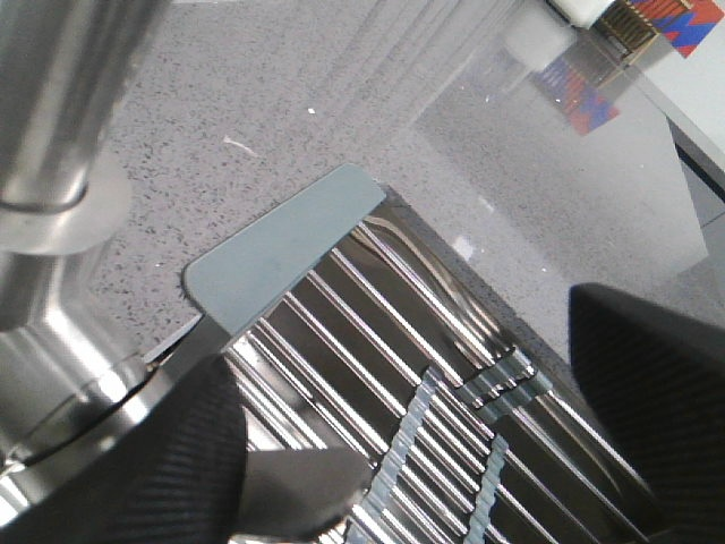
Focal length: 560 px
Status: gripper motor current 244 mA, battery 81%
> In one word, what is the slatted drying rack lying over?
Sink
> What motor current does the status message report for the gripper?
244 mA
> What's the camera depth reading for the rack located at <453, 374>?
38.4cm
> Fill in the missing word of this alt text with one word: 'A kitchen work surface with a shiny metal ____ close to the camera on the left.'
Faucet
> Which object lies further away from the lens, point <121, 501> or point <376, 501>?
point <376, 501>
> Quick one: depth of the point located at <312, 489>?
10.8cm
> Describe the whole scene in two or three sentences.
A drying rack made of thin metal rods with grey ends lies over a sink set into a shiny, speckled grey countertop. A metal faucet stands close to the camera on the left, and part of a white object with a red and blue pattern shows at the top right. Dark, blurry gripper fingers reach in from the bottom and right.
